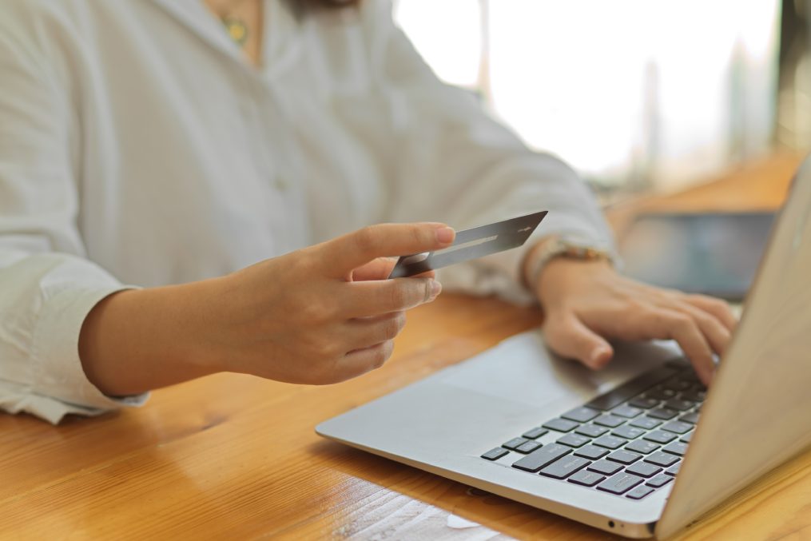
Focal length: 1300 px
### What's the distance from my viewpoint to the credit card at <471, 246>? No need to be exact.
Approx. 69 cm.

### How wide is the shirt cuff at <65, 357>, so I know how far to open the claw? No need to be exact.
Approx. 7 cm.

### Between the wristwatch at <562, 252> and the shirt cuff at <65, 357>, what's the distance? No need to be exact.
Approx. 42 cm.

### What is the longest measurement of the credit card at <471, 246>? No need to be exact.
Approx. 9 cm.

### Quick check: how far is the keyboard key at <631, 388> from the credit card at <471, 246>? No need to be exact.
Approx. 18 cm.

